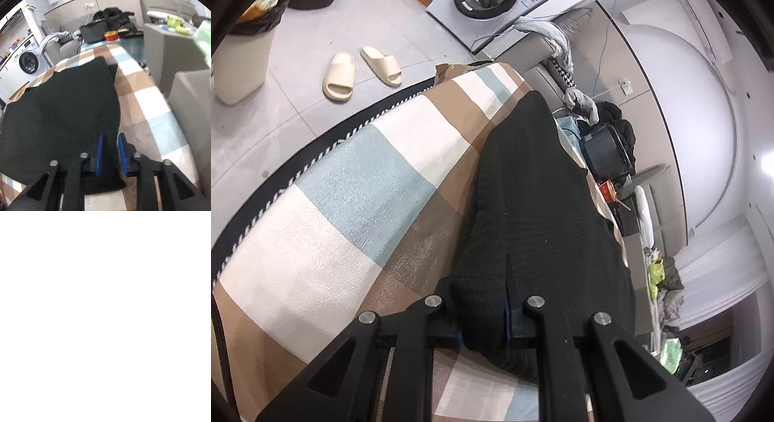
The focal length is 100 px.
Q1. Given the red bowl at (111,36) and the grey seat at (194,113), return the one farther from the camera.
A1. The red bowl is further.

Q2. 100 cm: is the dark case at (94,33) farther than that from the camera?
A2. no

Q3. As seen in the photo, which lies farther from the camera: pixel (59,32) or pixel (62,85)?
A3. My answer is pixel (59,32).

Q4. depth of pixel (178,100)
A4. The depth is 13.4 cm.

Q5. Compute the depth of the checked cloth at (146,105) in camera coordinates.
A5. The depth is 16.0 cm.

